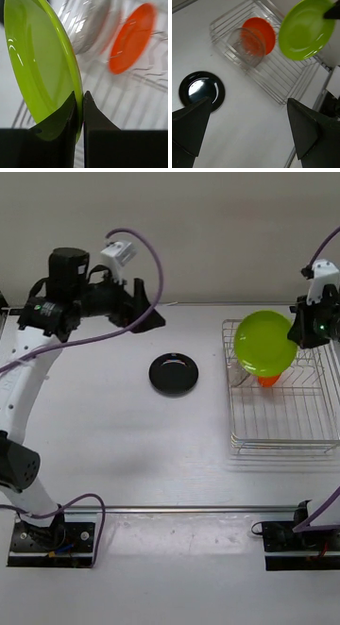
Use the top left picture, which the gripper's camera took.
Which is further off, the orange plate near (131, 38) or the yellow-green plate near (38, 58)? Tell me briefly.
The farther one is the orange plate.
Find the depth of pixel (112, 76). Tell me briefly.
Roughly 18.0 in.
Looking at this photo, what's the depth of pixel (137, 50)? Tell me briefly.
It's roughly 12.8 in from the lens.
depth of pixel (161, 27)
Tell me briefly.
I'd say 17.5 in.
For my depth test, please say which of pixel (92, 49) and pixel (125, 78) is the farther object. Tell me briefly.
That would be pixel (125, 78).
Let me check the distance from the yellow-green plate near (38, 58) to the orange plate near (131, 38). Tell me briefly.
Straight line: 8.7 in.
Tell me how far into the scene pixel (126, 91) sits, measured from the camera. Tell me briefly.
Estimated at 17.9 in.
